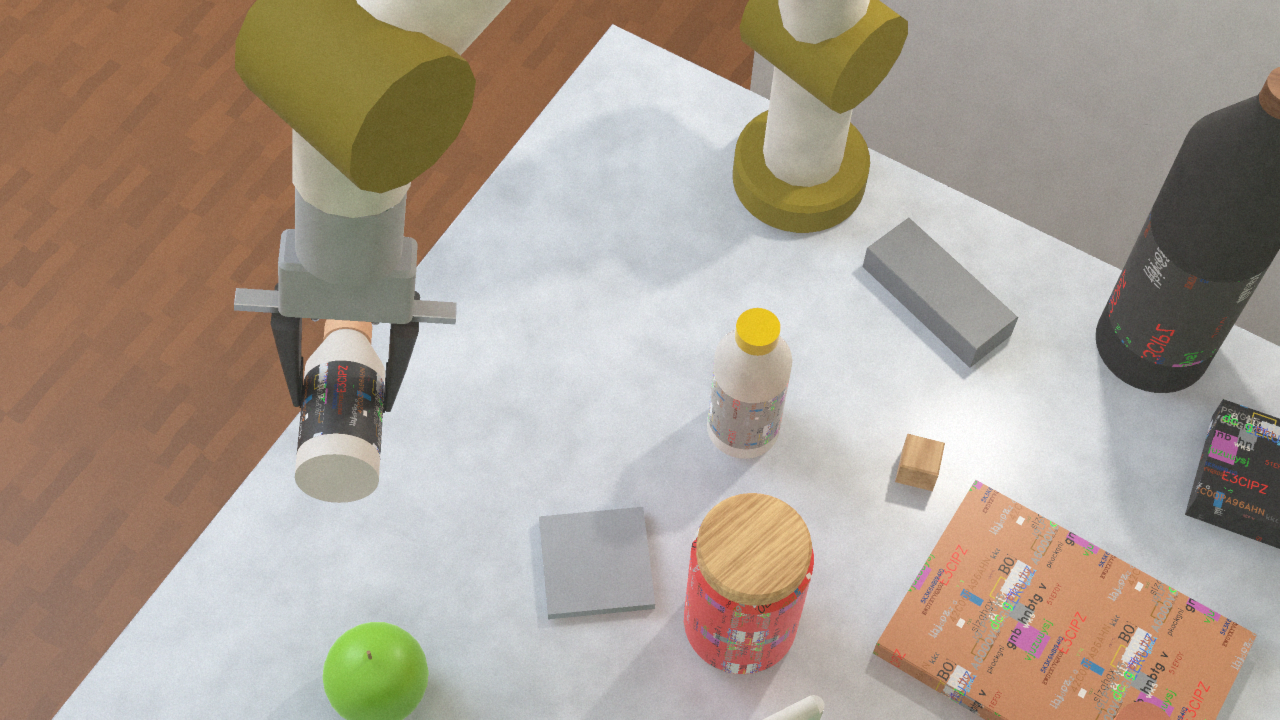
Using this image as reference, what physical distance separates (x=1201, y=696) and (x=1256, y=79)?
2.152ft

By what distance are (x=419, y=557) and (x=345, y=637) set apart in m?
0.105

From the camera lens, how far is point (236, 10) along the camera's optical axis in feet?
7.562

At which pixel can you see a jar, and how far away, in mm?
(747,583), 1089 mm

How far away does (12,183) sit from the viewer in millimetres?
2160

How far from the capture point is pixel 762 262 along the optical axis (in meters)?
1.370

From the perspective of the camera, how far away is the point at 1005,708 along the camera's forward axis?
3.850 ft

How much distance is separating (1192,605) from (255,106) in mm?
1425

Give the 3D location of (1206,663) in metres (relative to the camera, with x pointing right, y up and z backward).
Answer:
(0.386, -0.207, -1.192)

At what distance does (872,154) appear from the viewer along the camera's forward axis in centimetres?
142.5

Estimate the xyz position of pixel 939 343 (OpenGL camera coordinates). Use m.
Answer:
(0.229, 0.013, -1.337)

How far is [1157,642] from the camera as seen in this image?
1199 mm

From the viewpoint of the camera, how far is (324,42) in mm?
838

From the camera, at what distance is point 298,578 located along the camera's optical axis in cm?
123.0

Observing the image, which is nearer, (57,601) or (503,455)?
(503,455)

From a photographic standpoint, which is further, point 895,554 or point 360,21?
point 895,554

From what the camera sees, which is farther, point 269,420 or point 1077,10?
point 269,420

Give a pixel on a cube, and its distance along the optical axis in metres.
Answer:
[920,462], 1.254 metres

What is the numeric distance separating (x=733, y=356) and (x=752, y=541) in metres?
0.146
